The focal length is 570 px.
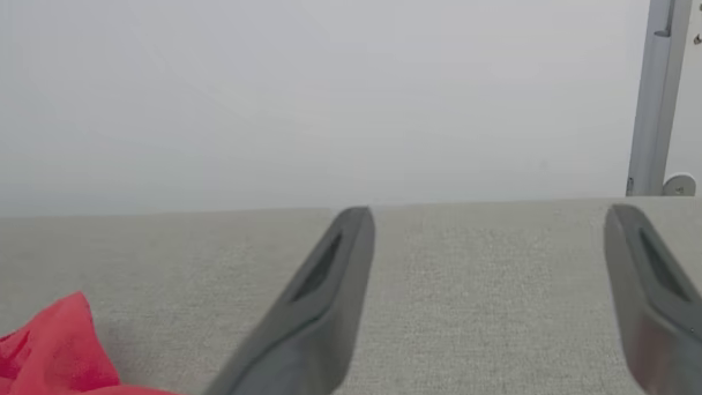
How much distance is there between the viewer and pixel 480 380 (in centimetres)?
32.7

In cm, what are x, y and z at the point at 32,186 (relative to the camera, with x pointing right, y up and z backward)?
(-34.8, 1.6, -72.4)

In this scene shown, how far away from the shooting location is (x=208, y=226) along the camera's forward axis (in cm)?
51.3

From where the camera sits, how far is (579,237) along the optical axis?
1.416 ft

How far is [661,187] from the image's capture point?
2.247 feet

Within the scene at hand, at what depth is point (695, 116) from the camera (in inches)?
25.42

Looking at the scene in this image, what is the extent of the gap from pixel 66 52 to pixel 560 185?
0.55m

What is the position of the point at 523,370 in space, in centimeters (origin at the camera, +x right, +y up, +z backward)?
(9.9, -9.9, -32.9)

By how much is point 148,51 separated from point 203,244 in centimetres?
24.5

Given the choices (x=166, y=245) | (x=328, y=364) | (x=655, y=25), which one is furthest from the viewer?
(x=655, y=25)

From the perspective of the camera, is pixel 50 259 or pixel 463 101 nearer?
pixel 50 259

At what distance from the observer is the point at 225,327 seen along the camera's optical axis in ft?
1.30

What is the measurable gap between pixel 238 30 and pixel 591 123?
0.39 meters

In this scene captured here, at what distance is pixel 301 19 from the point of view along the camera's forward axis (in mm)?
583

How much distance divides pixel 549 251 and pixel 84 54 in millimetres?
502

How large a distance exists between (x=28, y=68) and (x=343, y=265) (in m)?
0.66

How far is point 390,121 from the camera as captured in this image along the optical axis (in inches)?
24.93

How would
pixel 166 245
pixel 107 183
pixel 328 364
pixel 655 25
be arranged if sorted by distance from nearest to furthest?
pixel 328 364 → pixel 166 245 → pixel 655 25 → pixel 107 183

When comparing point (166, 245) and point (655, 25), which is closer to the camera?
point (166, 245)

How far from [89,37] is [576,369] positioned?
1.816 feet

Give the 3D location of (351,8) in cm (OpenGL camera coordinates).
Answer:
(-0.1, 18.9, -57.1)

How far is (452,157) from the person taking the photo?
647 mm
